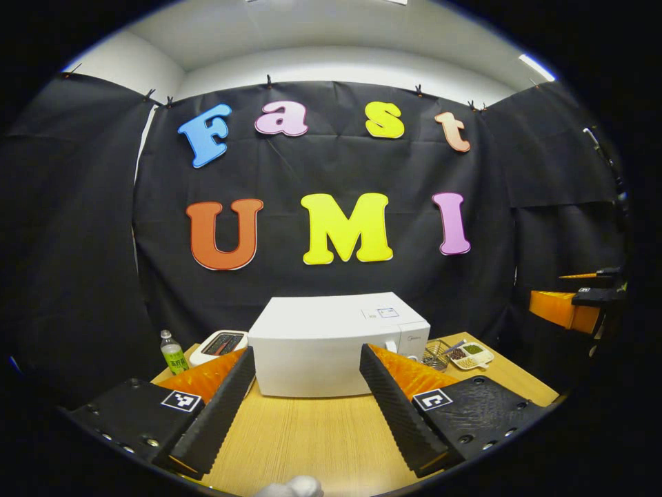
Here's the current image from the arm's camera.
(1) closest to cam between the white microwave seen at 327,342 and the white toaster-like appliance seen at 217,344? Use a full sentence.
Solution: Weighing the white microwave seen at 327,342 against the white toaster-like appliance seen at 217,344 for camera distance, the nearer is the white microwave.
